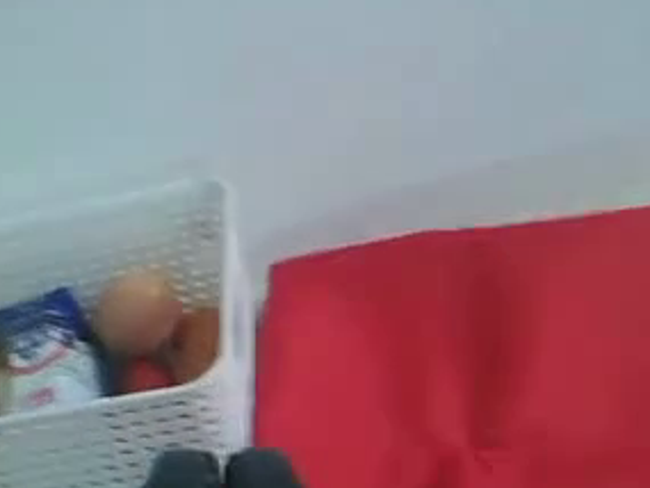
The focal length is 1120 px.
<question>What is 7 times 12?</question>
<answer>7 times 12 is 84.</answer>
<question>So how far away from us is pixel (354, 106) in this picture? Roughly is fine.</question>
<answer>56 cm.</answer>
<question>How far is pixel (156, 416) to the cloth at (630, 473)? Roughly is fine.</question>
<answer>19 cm.</answer>
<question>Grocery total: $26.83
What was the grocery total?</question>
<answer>The grocery total was $26.83.</answer>
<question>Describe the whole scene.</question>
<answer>On the left, a white plastic basket with holes in its sides holds a blue and white package and some rounded orange, brown and red items. A large red fabric-like object fills the lower right, and two dark gripper tips show at the bottom edge. The background is a plain pale surface.</answer>
<question>camera to pixel (363, 356) distance pls
Roughly is fine.</question>
<answer>53 cm.</answer>
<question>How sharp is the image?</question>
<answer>Blurry and low resolution.</answer>
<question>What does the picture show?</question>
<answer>A white perforated basket holding a few items sits beside a large red fabric-like object on a pale surface.</answer>
<question>Pick the nearer of pixel (231, 169) and the cloth at (630, 473).</question>
<answer>The cloth at (630, 473).</answer>
